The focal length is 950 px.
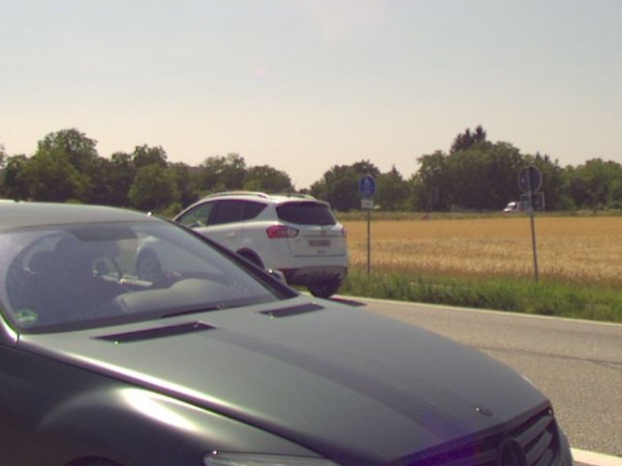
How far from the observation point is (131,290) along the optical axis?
5.28 metres

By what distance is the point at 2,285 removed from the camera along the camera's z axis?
5211 millimetres

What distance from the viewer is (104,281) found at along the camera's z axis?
17.4ft

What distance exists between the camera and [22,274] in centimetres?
525

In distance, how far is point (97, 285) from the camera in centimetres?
530

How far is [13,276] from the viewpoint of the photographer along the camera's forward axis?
206 inches

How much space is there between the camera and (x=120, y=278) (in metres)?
5.27
